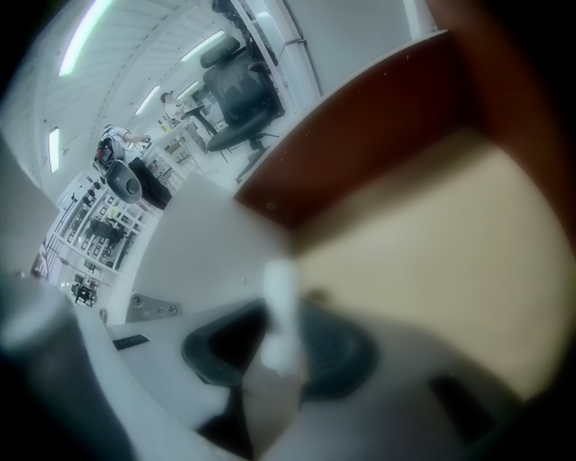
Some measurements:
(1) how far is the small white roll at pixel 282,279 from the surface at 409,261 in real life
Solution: 10.2 cm
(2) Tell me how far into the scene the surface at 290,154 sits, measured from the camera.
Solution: 10.7 cm
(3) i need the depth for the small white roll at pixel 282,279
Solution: 10.8 cm
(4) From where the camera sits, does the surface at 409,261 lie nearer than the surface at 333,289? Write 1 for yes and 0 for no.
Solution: 1
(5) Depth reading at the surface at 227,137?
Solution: 71.8 cm
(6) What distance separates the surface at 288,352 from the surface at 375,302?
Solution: 8.5 cm
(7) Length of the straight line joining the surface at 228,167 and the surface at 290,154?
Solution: 185.1 cm
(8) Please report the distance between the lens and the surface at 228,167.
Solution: 160.4 cm
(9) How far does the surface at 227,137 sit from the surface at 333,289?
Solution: 97.8 cm
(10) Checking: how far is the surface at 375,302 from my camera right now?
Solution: 9.0 cm
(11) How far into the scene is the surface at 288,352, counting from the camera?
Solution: 9.6 cm
